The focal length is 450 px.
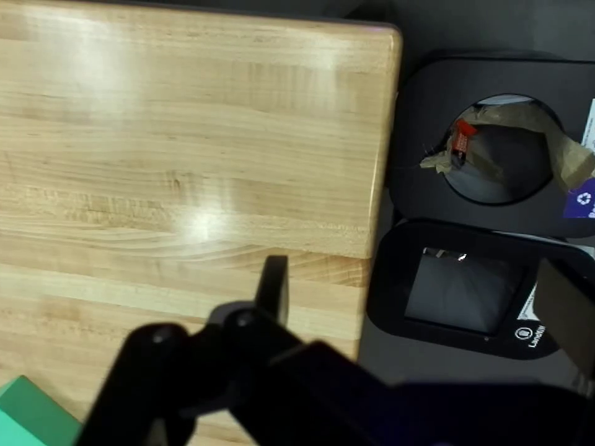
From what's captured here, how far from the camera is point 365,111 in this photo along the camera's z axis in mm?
282

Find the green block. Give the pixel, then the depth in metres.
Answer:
(13, 411), 0.450 metres

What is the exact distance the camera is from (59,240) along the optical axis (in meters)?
0.380

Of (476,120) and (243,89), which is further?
(476,120)

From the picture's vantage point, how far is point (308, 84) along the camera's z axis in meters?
0.282

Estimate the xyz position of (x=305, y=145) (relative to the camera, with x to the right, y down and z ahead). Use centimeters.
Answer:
(0.6, -5.1, 30.0)

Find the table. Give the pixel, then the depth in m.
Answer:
(150, 124), 0.315 m

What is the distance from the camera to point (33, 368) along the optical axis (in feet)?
1.520

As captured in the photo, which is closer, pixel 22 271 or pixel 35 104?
pixel 35 104

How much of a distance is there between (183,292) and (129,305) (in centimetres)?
5.4

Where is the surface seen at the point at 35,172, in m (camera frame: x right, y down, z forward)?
(-0.193, -0.037, 0.352)

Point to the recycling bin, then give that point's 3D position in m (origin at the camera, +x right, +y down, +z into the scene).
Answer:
(429, 111), at (0.215, -0.180, 0.723)

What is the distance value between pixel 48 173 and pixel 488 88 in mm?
612

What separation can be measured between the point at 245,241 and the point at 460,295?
0.793 meters

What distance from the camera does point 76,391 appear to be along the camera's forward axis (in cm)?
46.8

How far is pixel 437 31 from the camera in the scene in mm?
724

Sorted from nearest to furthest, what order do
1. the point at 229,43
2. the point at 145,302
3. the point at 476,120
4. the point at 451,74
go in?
the point at 229,43 < the point at 145,302 < the point at 451,74 < the point at 476,120

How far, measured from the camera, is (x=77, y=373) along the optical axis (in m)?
0.454

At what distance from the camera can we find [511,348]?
0.907 meters

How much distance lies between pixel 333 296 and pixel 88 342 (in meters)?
0.238

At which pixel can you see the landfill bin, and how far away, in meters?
(390, 278), 0.883 meters
